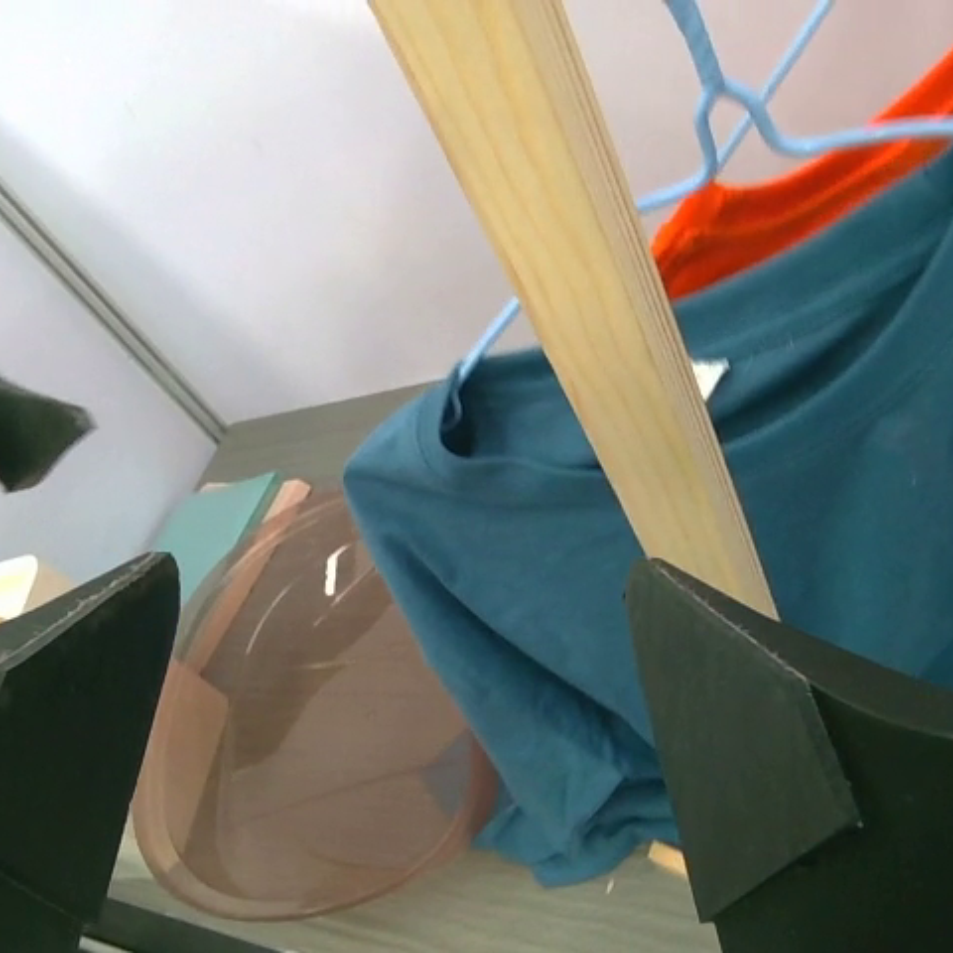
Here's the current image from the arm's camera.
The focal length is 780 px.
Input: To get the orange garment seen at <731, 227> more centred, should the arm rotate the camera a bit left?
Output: no
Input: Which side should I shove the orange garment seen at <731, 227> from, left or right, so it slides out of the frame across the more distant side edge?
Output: right
